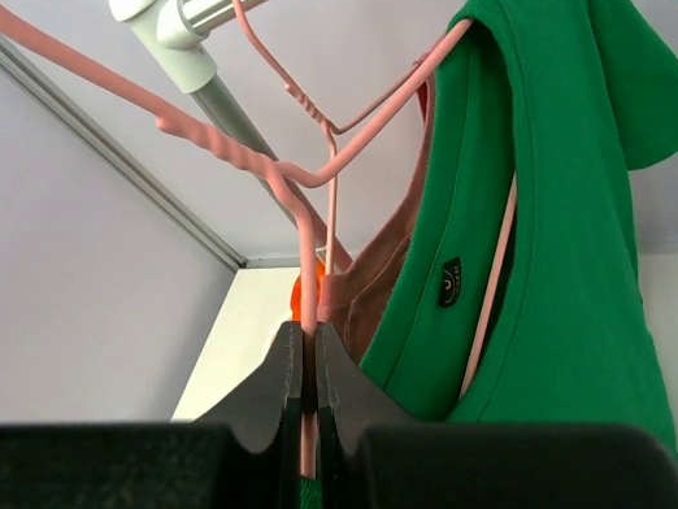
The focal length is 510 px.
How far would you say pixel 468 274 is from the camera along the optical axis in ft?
0.710

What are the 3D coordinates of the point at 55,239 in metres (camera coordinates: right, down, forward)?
(-0.456, -0.024, 0.793)

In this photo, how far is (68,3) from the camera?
631mm

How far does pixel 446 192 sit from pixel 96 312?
0.796 m

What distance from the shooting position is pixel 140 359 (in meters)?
0.915

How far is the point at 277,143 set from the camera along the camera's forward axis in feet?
2.439

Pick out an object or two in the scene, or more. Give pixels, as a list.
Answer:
- pink hanger (373, 127)

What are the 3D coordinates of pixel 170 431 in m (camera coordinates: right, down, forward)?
(-0.011, 0.012, 0.033)

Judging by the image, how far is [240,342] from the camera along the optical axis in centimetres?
95.3

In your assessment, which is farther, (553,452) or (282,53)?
(282,53)

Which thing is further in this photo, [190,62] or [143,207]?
[143,207]

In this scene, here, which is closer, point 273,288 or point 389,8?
point 389,8

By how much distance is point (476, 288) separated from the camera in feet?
0.720

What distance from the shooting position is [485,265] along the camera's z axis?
0.223m

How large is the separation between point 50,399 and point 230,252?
0.445m

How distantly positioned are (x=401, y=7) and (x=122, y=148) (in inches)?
22.41

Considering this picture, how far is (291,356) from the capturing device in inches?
4.37

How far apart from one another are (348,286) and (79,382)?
27.79 inches
